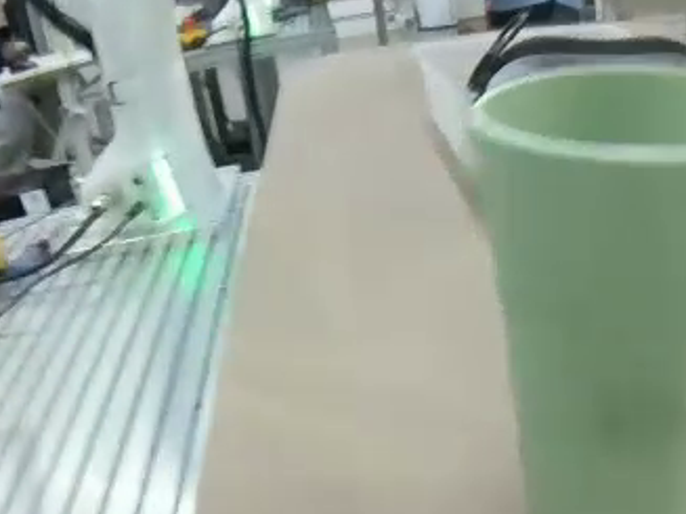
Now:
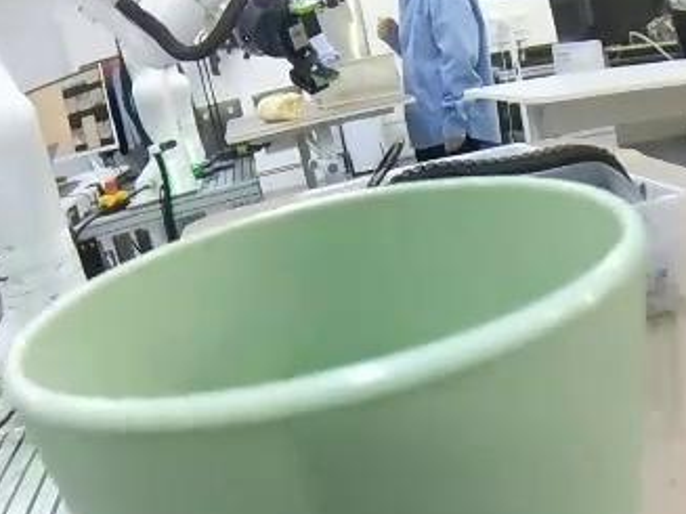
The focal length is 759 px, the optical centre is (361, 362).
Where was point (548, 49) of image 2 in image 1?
out of view
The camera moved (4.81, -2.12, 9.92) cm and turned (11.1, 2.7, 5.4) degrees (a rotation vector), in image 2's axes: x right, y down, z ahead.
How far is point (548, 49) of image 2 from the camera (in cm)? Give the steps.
In image 1: out of view, so can't triangulate
Depth by eye ~ 425.1 cm
